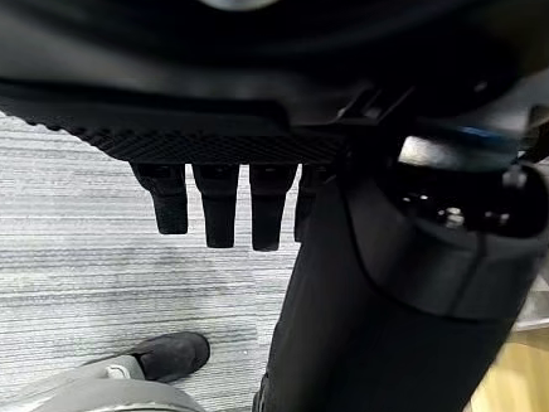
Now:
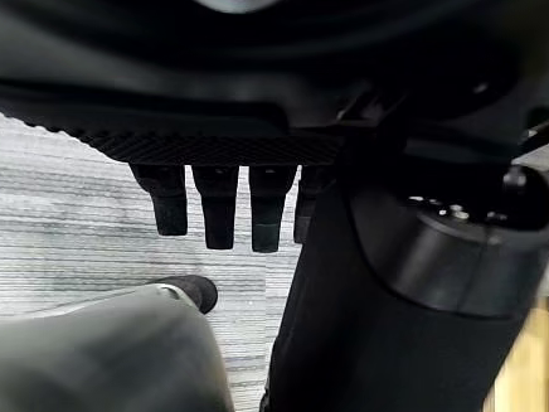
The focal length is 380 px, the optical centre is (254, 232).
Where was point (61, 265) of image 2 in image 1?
[58, 333]
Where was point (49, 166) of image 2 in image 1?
[44, 243]
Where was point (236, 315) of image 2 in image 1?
[231, 367]
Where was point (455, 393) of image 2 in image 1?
on the gripper
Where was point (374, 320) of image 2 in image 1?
on the gripper
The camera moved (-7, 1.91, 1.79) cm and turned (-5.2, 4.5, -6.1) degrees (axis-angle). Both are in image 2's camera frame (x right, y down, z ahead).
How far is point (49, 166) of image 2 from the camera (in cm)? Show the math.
Same point in image 1: (44, 243)
Lens distortion: small
Without the rotation = (44, 243) rotated by (5.2, -4.5, 6.1) degrees = (4, 183)
Shift in x = 4 - 49 = -45 px
Pixels from centre = 4 - 254 = -250 px
Depth = (focal length * move right - pixels from centre * move ahead) / shift = (380 * (-7) - (-250) * 1.79) / (-45) = (-2660 - (-447.5)) / (-45) = -2212.5 / (-45) = 49.2 cm
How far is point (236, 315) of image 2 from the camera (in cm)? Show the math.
Same point in image 1: (231, 367)
Lens distortion: small
Without the rotation = (231, 367) rotated by (5.2, -4.5, 6.1) degrees = (190, 326)
Shift in x = 190 - 236 = -46 px
Pixels from centre = 190 - 254 = -64 px
Depth = (focal length * move right - pixels from centre * move ahead) / shift = (380 * (-7) - (-64) * 1.79) / (-46) = (-2660 - (-114.56)) / (-46) = -2545.44 / (-46) = 55.3 cm
